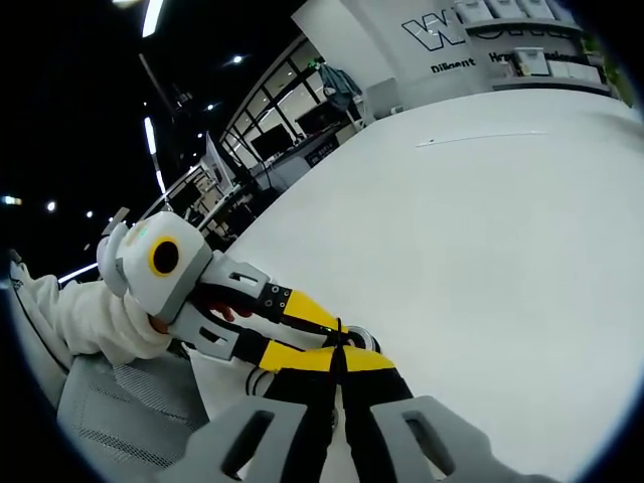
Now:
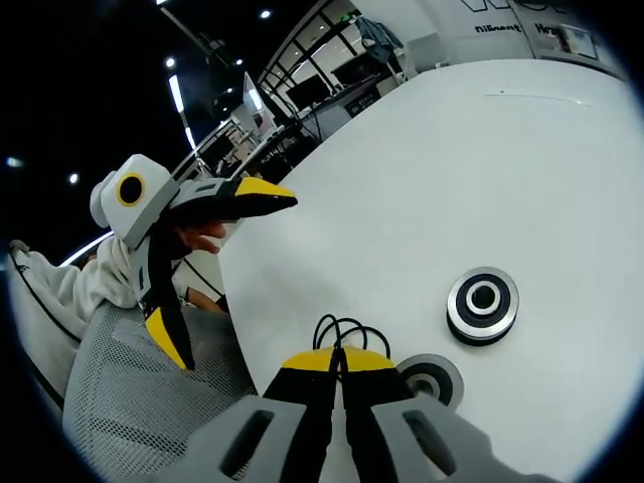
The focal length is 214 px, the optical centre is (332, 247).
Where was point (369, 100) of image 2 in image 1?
[329, 149]
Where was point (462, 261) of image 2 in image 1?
[350, 319]
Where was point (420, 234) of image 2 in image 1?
[323, 297]
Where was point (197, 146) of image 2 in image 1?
[167, 190]
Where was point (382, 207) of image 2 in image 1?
[303, 272]
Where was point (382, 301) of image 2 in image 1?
hidden
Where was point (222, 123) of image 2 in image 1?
[192, 168]
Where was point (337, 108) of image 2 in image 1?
[297, 159]
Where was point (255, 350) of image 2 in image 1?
[207, 388]
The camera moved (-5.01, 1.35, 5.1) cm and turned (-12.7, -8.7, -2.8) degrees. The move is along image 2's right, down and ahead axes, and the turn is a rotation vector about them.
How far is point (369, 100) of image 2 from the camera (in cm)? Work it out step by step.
Match in image 1: (329, 149)
Lens distortion: too large to triangulate
Depth ≈ 177.0 cm
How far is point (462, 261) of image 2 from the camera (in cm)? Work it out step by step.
Match in image 1: (350, 319)
Lens distortion: too large to triangulate
Depth ≈ 12.9 cm
